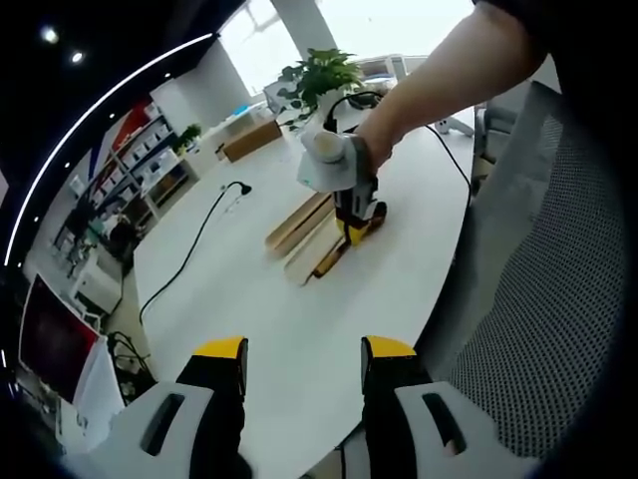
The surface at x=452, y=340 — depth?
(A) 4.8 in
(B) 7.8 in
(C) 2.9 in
B
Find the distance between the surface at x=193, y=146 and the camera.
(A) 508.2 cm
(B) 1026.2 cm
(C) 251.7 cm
C
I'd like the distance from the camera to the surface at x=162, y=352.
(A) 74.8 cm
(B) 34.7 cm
B
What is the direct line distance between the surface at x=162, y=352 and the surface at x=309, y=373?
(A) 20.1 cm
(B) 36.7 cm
B
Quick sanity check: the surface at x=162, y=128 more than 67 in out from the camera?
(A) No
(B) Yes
B
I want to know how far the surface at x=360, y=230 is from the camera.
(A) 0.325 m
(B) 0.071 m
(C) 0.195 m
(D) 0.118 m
A
